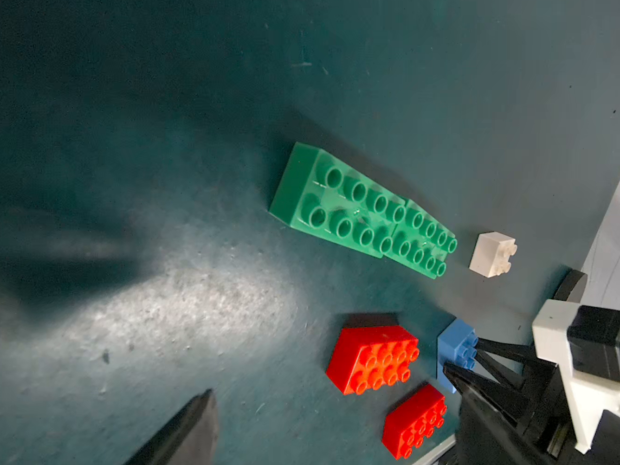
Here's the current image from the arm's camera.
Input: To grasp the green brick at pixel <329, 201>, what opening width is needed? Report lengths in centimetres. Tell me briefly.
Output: To fit around the green brick at pixel <329, 201>, the fingers should spread 3.0 centimetres.
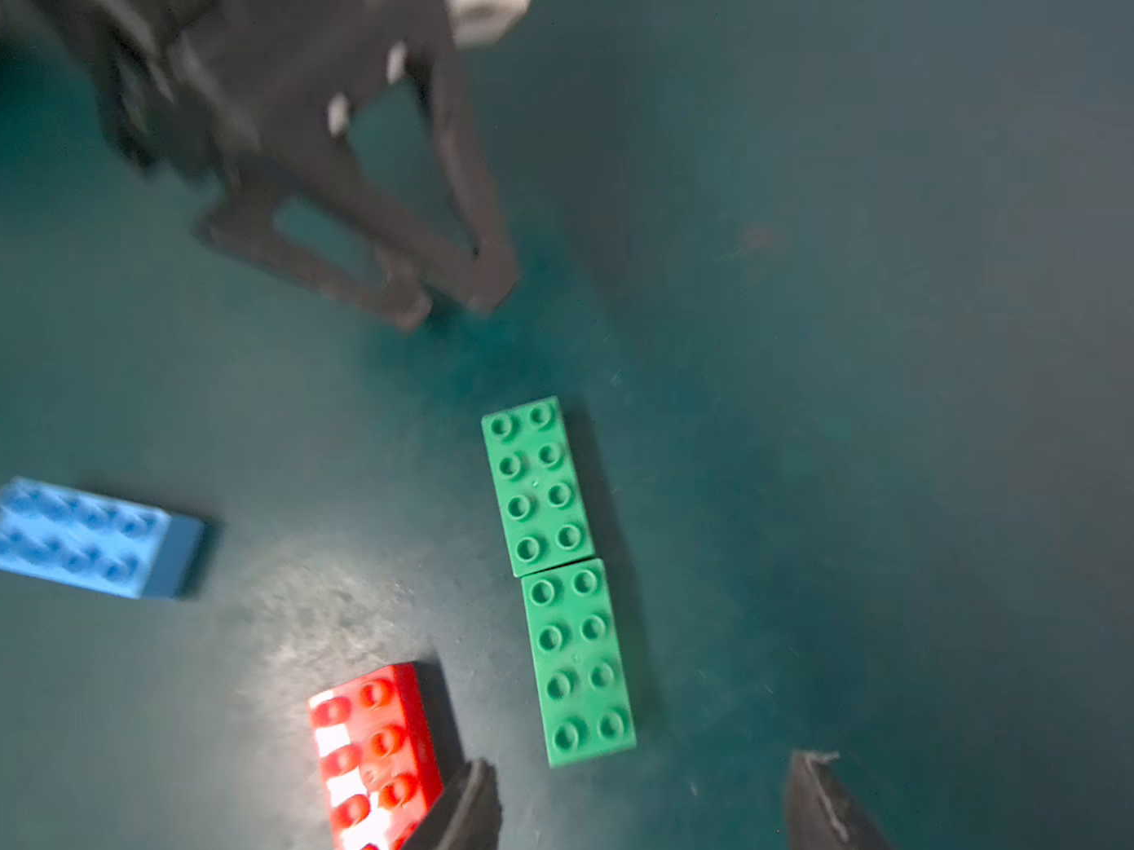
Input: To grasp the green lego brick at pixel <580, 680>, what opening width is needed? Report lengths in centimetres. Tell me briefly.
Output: To fit around the green lego brick at pixel <580, 680>, the fingers should spread 3.4 centimetres.
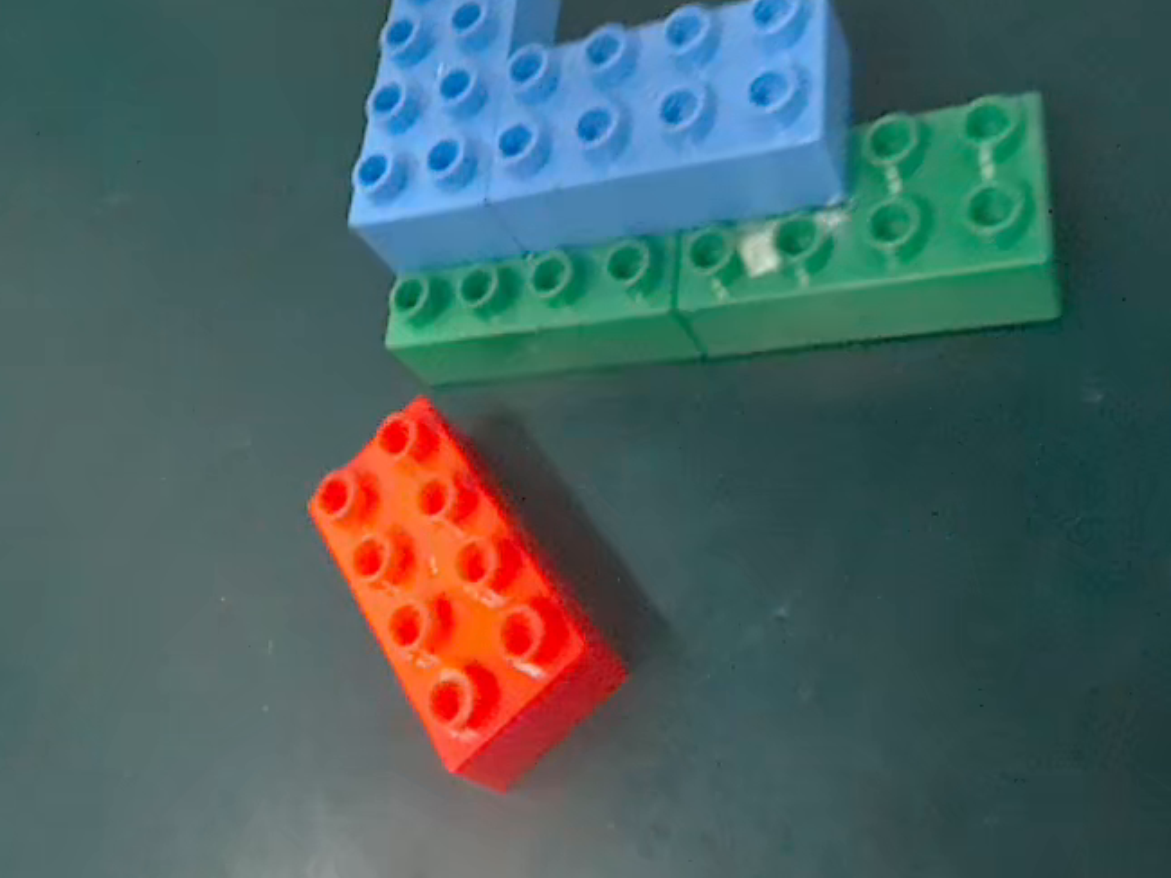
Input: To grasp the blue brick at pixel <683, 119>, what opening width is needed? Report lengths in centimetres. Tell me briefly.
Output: To fit around the blue brick at pixel <683, 119>, the fingers should spread 3.8 centimetres.
